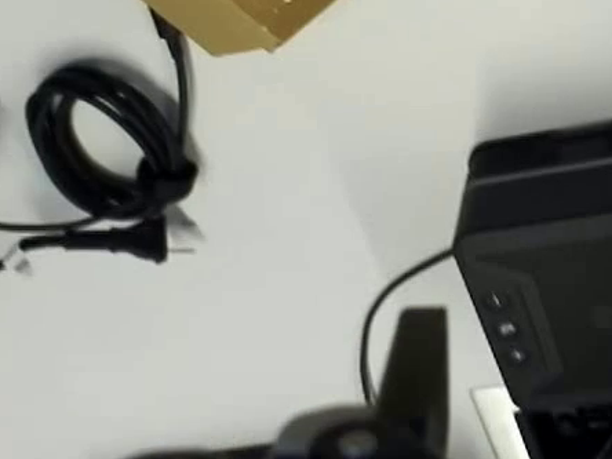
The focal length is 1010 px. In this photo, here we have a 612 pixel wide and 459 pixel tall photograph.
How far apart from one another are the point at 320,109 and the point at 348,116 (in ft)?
0.045

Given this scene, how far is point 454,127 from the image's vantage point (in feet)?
1.607

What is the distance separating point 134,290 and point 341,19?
230 mm

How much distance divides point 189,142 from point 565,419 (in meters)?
0.281

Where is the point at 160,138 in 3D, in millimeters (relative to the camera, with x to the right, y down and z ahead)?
(-67, -44, 511)

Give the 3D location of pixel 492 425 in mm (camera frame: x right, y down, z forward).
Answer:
(116, 123, 625)

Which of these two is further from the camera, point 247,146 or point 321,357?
point 321,357

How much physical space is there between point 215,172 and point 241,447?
22.5 cm

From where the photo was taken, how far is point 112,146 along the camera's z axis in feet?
1.804

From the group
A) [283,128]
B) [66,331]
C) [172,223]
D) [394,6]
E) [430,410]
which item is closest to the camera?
[430,410]

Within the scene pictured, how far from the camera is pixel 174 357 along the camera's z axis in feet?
2.140

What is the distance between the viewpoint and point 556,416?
0.613m

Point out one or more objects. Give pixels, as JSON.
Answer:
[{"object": "cable", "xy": [150, 138]}]

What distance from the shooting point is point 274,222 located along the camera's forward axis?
560mm

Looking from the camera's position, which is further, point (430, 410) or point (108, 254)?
point (108, 254)

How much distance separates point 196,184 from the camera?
557mm

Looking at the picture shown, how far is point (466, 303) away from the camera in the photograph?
1.847ft

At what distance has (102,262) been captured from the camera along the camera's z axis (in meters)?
0.614
